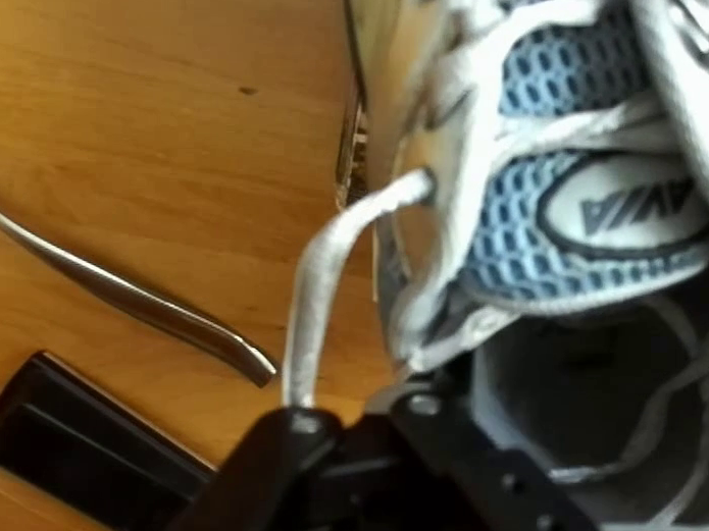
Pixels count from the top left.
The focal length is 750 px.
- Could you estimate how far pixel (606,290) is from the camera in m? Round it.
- ~0.12 meters
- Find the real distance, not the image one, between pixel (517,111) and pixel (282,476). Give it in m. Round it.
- ~0.07 meters
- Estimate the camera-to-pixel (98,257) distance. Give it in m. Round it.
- ~0.32 meters
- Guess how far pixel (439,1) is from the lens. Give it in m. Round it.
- ~0.13 meters
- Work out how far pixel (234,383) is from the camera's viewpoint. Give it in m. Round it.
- ~0.34 meters
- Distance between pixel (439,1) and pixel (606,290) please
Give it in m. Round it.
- ~0.06 meters
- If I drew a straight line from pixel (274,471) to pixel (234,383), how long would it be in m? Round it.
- ~0.24 meters
